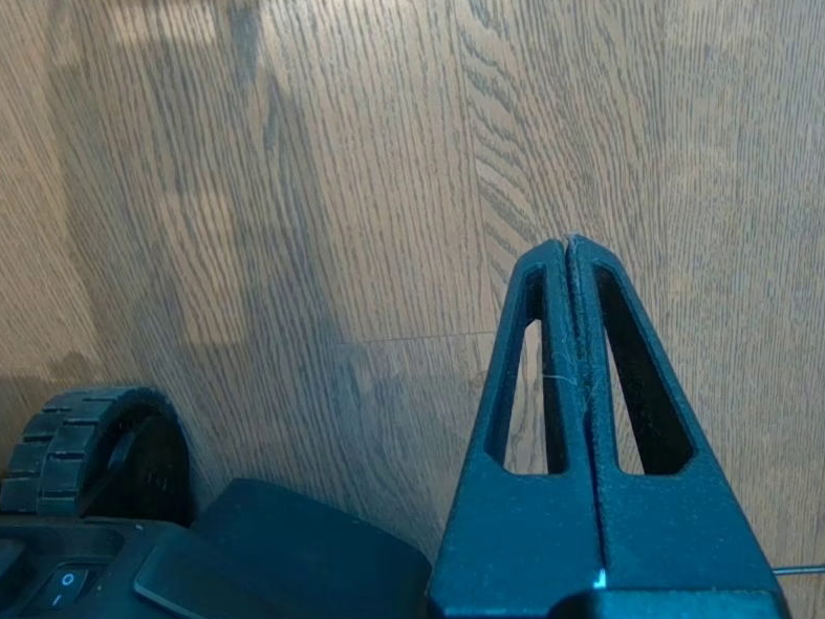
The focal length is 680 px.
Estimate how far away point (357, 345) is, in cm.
51.9
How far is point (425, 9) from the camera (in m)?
0.417
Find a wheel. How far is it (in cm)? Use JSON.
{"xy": [102, 451], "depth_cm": 45.7}
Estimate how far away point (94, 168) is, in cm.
47.0
